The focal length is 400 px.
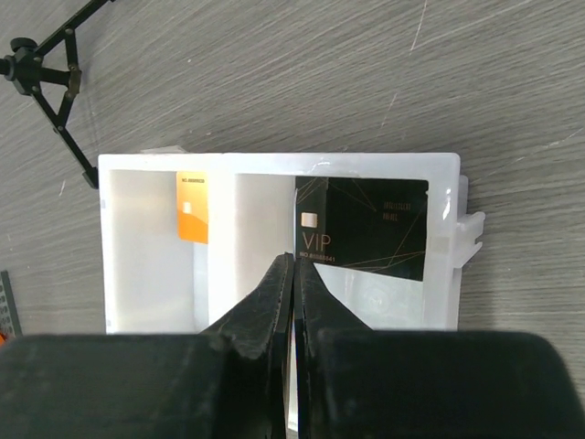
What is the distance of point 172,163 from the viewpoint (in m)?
0.234

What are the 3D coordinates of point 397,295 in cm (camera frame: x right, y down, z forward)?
(6.4, 4.7, 24.1)

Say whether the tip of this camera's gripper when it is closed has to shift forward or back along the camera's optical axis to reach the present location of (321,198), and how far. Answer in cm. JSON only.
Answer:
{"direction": "forward", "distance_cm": 8.4}

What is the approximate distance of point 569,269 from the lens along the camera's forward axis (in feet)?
0.627

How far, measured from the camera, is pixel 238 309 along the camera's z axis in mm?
93

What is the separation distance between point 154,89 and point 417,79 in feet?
0.788

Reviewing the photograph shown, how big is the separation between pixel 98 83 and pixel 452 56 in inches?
13.84

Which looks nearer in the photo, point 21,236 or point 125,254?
point 125,254

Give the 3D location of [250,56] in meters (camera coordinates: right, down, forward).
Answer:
(-0.031, -0.120, 0.291)

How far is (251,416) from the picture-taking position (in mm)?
54

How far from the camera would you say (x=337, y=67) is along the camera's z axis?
0.828 ft

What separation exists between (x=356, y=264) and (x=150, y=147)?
24.1 centimetres

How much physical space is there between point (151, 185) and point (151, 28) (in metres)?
0.153

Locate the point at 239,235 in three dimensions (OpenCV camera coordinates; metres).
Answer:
(-0.029, 0.009, 0.213)

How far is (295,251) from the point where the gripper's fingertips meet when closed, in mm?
100

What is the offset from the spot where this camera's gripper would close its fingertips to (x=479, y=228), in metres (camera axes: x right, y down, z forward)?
(0.096, -0.013, 0.051)

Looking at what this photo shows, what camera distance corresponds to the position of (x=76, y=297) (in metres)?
0.481

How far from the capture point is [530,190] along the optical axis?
0.647 feet

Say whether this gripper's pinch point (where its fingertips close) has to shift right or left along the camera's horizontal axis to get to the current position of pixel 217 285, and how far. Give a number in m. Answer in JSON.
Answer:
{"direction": "left", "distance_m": 0.042}

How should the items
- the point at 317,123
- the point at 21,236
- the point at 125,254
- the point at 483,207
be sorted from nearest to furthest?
the point at 483,207
the point at 317,123
the point at 125,254
the point at 21,236

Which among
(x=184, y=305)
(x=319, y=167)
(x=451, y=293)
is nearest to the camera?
(x=451, y=293)

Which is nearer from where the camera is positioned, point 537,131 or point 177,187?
point 537,131

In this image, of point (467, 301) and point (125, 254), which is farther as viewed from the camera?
point (125, 254)

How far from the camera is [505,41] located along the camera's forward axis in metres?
0.197

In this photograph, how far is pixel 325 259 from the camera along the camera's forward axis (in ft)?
0.777

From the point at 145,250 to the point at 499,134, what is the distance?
0.253m

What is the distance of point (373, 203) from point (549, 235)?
0.089 meters
